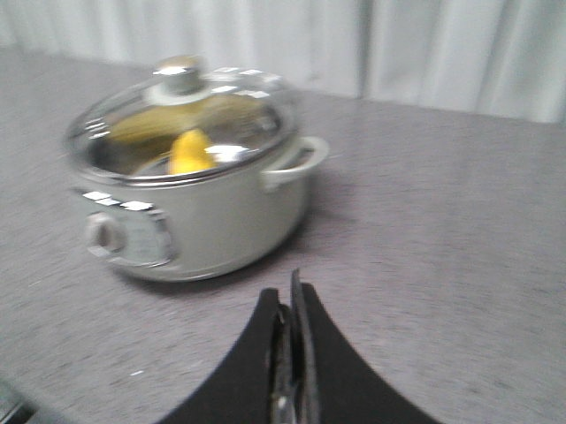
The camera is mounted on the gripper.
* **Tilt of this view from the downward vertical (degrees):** 52°
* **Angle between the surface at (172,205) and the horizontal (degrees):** 83°
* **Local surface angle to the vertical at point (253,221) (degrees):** 1°
